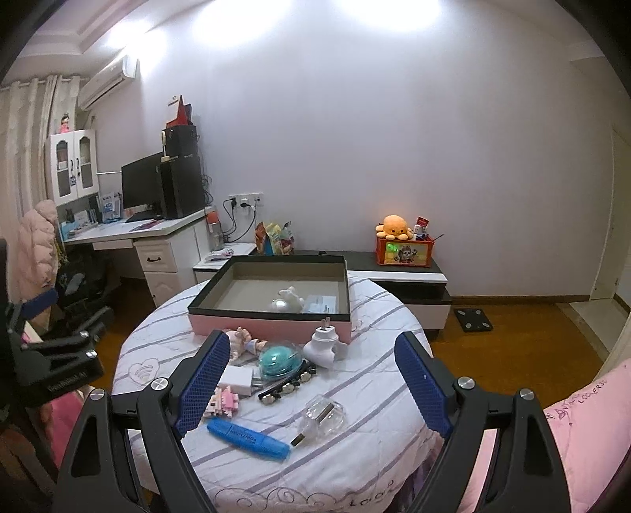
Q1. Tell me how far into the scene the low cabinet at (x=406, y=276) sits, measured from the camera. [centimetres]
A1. approx. 124.4 centimetres

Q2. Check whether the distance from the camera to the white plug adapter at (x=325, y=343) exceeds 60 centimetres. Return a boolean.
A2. false

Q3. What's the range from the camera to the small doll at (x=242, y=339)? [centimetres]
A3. approx. 36.1 centimetres

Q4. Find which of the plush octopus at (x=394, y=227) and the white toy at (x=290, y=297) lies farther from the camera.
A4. the plush octopus

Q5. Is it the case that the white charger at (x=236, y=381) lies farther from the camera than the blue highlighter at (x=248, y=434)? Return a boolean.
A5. true

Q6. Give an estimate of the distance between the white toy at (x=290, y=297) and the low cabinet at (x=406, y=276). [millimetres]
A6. approx. 986 millimetres

